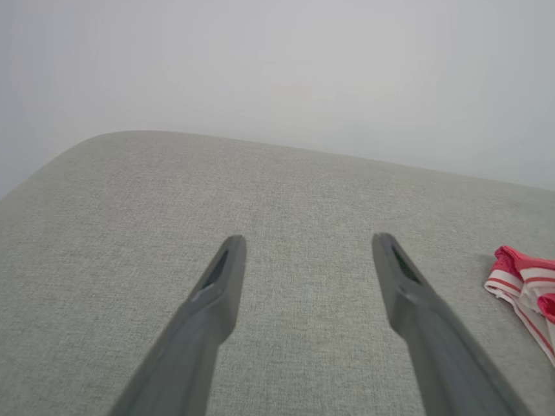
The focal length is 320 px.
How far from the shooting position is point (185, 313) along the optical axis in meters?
0.08

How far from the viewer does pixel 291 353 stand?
0.675 ft

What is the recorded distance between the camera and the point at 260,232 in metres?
0.29

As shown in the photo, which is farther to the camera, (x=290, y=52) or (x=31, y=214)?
(x=290, y=52)

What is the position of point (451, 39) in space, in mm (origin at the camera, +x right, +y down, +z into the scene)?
(293, -288, 499)

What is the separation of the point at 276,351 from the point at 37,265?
0.20 metres

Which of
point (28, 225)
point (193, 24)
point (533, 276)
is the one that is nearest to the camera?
point (533, 276)

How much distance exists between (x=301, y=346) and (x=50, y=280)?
0.19 m

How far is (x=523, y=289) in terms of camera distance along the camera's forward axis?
9.15 inches

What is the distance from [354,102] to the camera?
1.880ft

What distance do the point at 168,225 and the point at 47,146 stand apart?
1.737 feet

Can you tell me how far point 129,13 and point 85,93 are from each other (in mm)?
170

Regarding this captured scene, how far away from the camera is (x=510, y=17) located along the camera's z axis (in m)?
0.47

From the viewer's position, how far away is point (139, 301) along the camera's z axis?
23.3cm

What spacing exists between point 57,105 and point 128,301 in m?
0.55

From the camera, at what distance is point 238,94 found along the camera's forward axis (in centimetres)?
57.7

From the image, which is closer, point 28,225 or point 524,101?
point 28,225

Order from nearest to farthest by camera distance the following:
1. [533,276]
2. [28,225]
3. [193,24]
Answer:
[533,276], [28,225], [193,24]

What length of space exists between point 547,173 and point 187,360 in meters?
0.84

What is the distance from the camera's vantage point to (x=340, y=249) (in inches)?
10.99

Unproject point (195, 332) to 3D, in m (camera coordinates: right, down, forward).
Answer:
(-0.018, 0.027, 0.073)

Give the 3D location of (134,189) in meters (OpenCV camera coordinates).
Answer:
(-0.148, -0.020, 0.346)

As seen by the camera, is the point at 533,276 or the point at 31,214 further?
the point at 31,214
